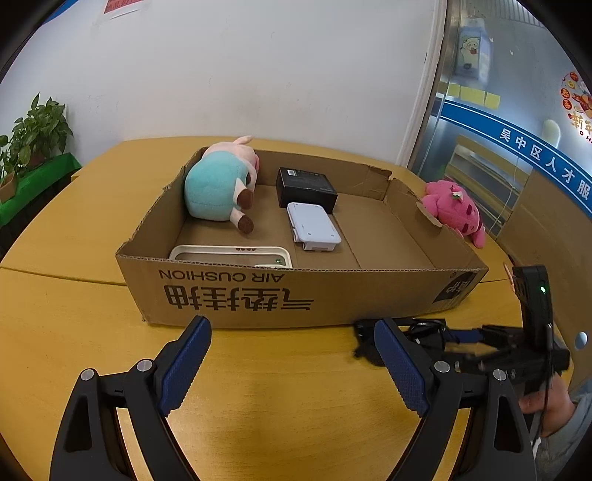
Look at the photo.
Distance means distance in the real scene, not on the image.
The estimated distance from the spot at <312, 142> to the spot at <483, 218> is 784 mm.
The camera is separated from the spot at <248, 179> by 319 mm.
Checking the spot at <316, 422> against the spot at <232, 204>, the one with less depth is the spot at <316, 422>.
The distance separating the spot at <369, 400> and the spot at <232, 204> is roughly 279 mm.
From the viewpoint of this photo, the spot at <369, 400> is 173 mm away.
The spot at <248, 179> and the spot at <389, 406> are 337 mm apart.
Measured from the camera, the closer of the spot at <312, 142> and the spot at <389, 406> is the spot at <389, 406>.
